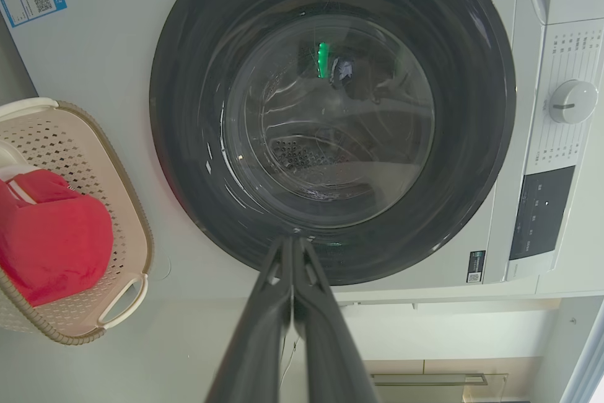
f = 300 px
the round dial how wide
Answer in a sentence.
That'd be about 0.056 m.

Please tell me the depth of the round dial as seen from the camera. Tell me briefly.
Close to 0.399 m.

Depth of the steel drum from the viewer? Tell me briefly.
Depth: 0.476 m.

